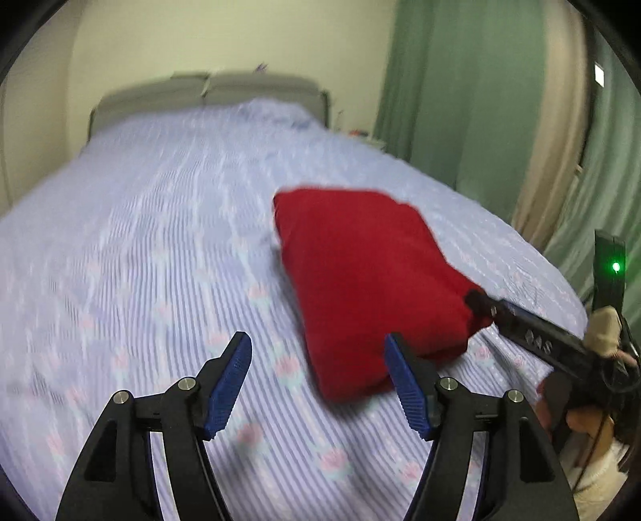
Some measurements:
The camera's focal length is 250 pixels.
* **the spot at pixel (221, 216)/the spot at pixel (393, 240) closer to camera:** The spot at pixel (393, 240)
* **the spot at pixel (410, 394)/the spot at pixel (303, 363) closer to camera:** The spot at pixel (410, 394)
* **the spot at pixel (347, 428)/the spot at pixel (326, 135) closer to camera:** The spot at pixel (347, 428)
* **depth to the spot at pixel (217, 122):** 105.6 cm
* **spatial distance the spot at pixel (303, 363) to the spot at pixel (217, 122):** 131.5 cm
